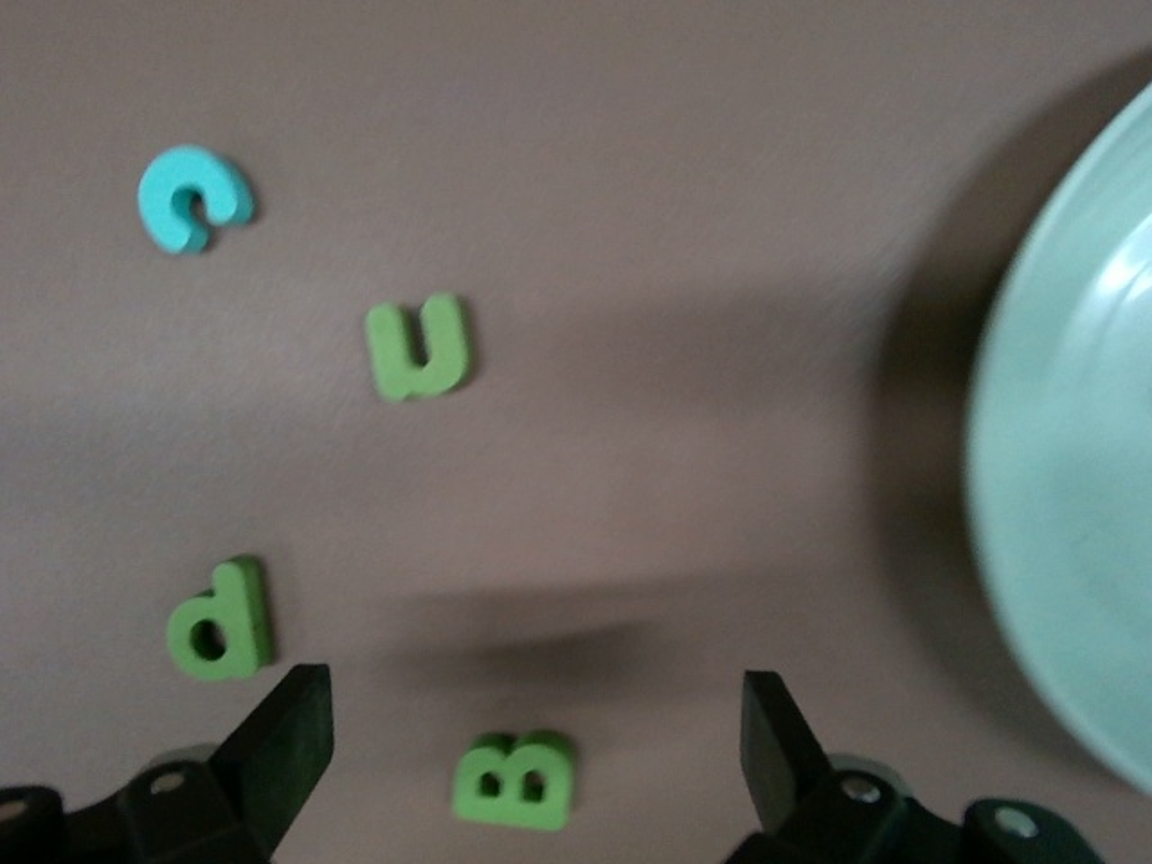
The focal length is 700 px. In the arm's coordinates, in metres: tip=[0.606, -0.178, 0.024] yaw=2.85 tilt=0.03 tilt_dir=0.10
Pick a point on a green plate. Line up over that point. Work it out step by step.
Green plate: pixel (1062, 396)
Going straight down, the gripper lands at: (547, 657)
Error right in the picture ≈ 0.126 m
Error up in the picture ≈ 0.069 m
Picture right, in the arm's axes = (cos(yaw), sin(yaw)) = (cos(2.85), sin(2.85)) = (-0.958, 0.287)
Picture up, in the arm's axes = (-sin(yaw), cos(yaw)) = (-0.287, -0.958)
Move = error right · picture right + error up · picture up = 0.126 · (-0.958, 0.287) + 0.069 · (-0.287, -0.958) = (-0.141, -0.030) m
New position = tip + move = (0.606, -0.178) + (-0.141, -0.030) = (0.465, -0.208) m
Length of the move = √((-0.141)² + (-0.030)²) = 0.144 m
Lined up already (within 0.02 m)? 0.144 ≥ 0.02, so no
